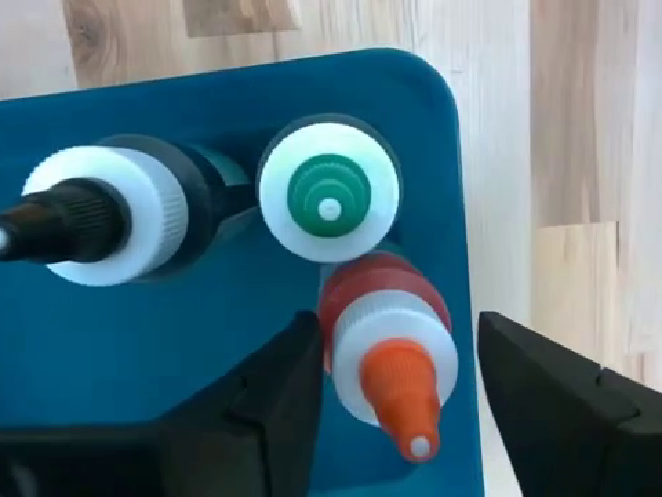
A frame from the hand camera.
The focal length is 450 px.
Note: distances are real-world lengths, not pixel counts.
The straight-line distance between point (643, 249) and point (297, 28) is 7 inches.
The distance from the camera to point (535, 105) is 7 inches.
As the crow flies, point (535, 105) to point (102, 418) is 9 inches.
The distance from the camera to point (643, 249) is 7 inches.
The segment joining point (637, 333) and point (19, 247) has a length of 9 inches.
The camera's distance to point (637, 333) comes out to 8 inches.
